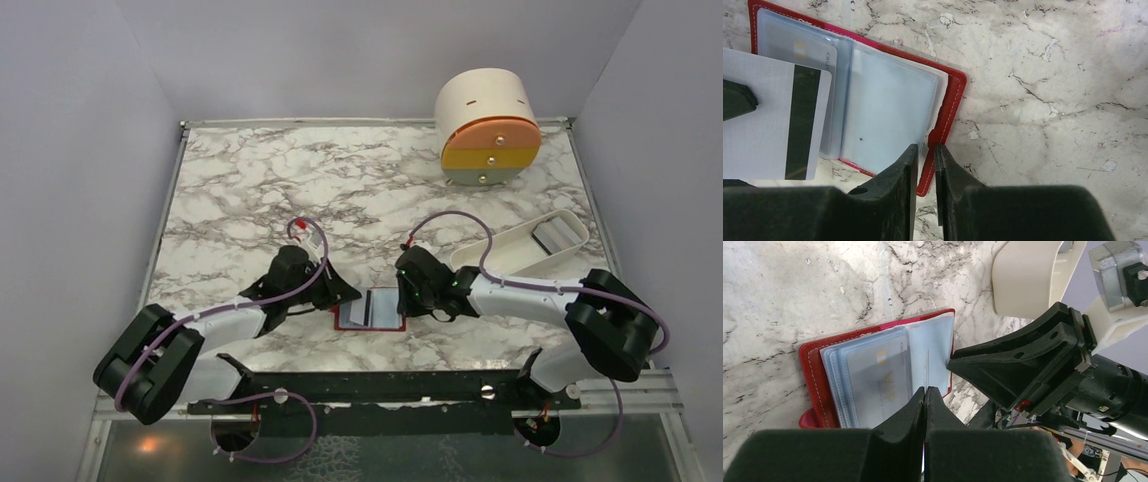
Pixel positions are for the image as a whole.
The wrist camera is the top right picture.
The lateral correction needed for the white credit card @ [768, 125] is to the left.
